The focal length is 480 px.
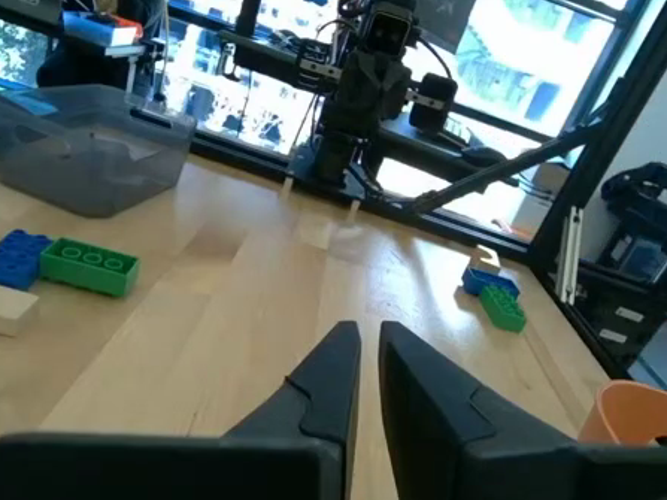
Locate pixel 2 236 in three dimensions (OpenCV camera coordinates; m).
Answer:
(-0.284, -0.011, 0.401)

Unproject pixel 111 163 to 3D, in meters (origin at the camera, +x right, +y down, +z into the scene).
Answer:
(-0.213, -0.083, 0.454)

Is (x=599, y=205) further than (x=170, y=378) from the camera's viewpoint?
Yes

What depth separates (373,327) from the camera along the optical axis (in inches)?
18.50

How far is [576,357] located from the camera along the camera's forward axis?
0.56m

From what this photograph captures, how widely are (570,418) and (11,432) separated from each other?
0.43 metres

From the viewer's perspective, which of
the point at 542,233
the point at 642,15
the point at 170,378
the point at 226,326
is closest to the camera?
the point at 170,378

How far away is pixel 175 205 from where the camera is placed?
1.886 feet

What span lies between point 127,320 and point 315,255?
0.26 metres

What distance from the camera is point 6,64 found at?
10.446ft

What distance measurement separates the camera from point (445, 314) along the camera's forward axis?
549 millimetres

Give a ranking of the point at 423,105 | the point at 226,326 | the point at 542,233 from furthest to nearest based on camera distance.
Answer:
the point at 542,233 → the point at 423,105 → the point at 226,326

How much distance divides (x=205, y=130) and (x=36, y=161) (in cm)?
38.4

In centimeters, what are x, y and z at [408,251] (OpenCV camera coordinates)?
(10.5, 0.2, 69.0)

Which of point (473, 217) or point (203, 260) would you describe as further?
point (473, 217)

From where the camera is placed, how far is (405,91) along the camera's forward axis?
1.847 feet

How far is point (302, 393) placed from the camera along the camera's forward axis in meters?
0.07

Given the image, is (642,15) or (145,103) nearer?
(145,103)

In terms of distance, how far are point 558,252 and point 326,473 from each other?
0.85m

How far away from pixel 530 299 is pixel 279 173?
0.42m

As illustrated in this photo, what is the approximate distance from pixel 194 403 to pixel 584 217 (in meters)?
0.77

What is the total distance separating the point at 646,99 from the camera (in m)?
0.70

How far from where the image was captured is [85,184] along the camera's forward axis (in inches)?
18.01
